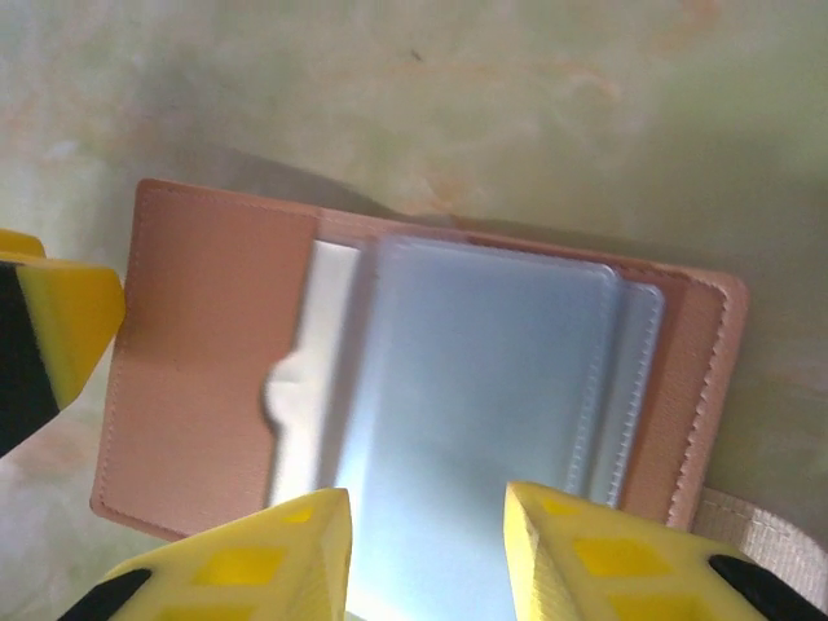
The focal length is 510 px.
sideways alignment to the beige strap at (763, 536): 6.4 cm right
